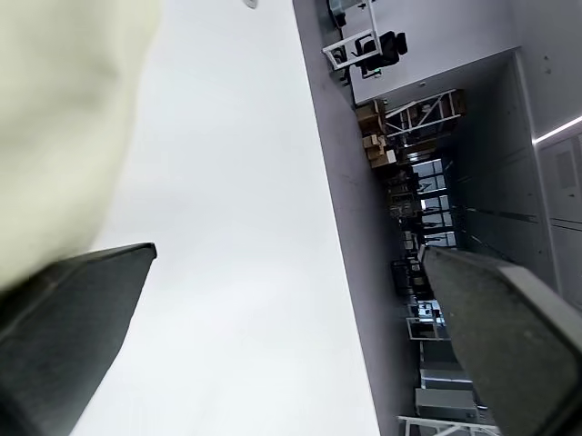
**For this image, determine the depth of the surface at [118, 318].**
The surface at [118, 318] sits about 3.0 inches away.

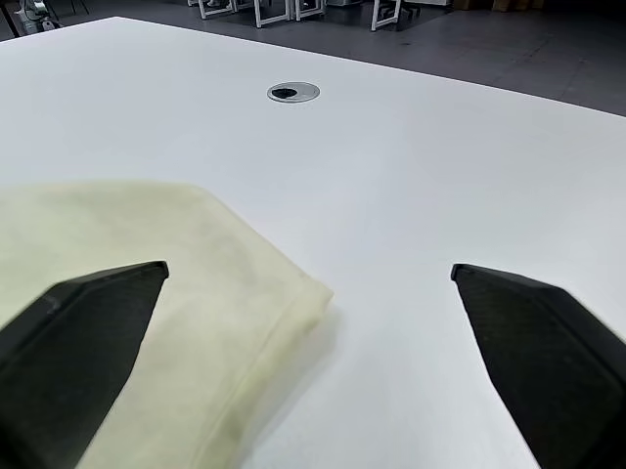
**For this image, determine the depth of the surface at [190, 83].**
The surface at [190, 83] sits about 14.7 inches away.

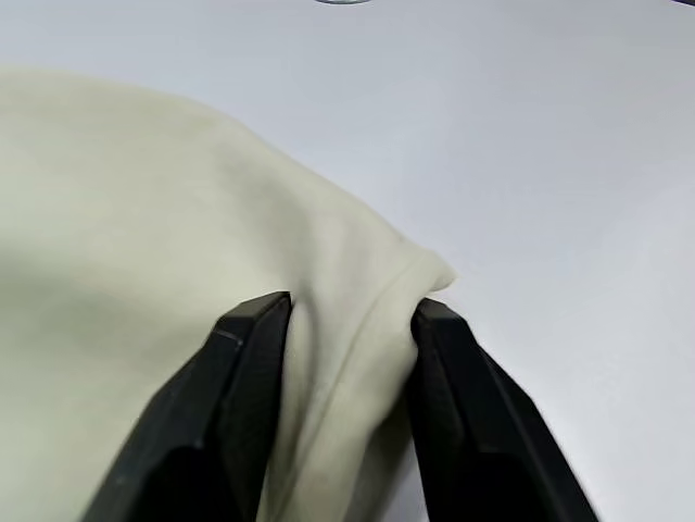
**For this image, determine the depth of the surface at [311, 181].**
The surface at [311, 181] sits about 4.7 inches away.

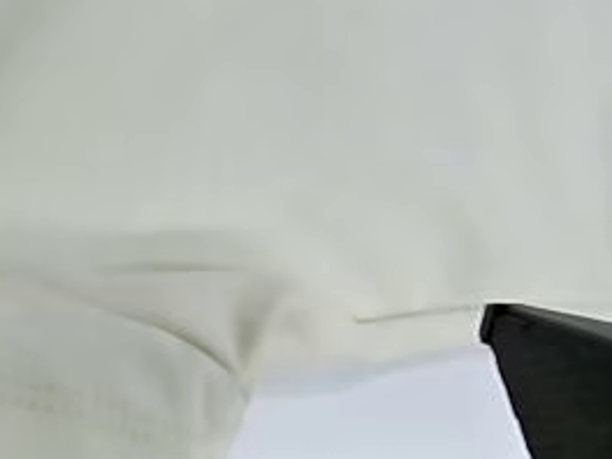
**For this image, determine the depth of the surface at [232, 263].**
The surface at [232, 263] sits about 5.6 inches away.

